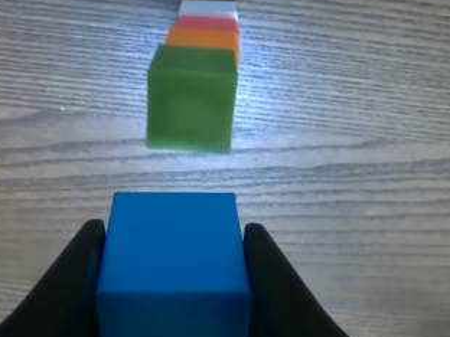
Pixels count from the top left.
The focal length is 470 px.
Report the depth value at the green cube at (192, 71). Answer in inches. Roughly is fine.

5 in.

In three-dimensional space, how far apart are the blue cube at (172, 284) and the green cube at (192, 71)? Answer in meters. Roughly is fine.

Estimated: 0.07 m.

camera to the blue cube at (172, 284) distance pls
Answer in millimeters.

Roughly 80 mm from the viewpoint.

